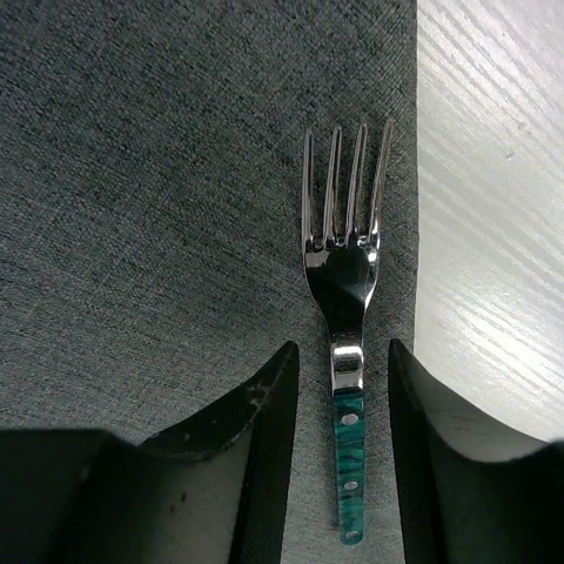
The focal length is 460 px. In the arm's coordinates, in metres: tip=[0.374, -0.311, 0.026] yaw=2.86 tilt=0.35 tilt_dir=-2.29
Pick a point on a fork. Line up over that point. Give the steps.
Fork: pixel (344, 294)
Spot straight below the gripper: (337, 333)
Error right in the image: about 0.002 m
Error up in the image: about 0.015 m
Image right, in the arm's axes = (cos(yaw), sin(yaw)) = (cos(2.86), sin(2.86)) = (-0.961, 0.278)
Image up, in the arm's axes = (-sin(yaw), cos(yaw)) = (-0.278, -0.961)
Move = error right * image right + error up * image up = 0.002 * (-0.961, 0.278) + 0.015 * (-0.278, -0.961) = (-0.006, -0.014) m
Goal = tip + move = (0.374, -0.311) + (-0.006, -0.014) = (0.368, -0.325) m
Distance to move = sqrt((-0.006)^2 + (-0.014)^2) = 0.015 m
Lined up already (within 0.02 m)? 0.015 < 0.02, so yes
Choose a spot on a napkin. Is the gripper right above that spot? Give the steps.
Napkin: pixel (138, 213)
Spot straight below the gripper: (337, 333)
Error right in the image: about -0.055 m
Error up in the image: about 0.045 m
Image right, in the arm's axes = (cos(yaw), sin(yaw)) = (cos(2.86), sin(2.86)) = (-0.961, 0.278)
Image up, in the arm's axes = (-sin(yaw), cos(yaw)) = (-0.278, -0.961)
Move = error right * image right + error up * image up = -0.055 * (-0.961, 0.278) + 0.045 * (-0.278, -0.961) = (0.040, -0.059) m
Goal = tip + move = (0.374, -0.311) + (0.040, -0.059) = (0.414, -0.370) m
Distance to move = sqrt(0.040^2 + (-0.059)^2) = 0.071 m
Lined up (within 0.02 m)? 0.071 >= 0.02, so no
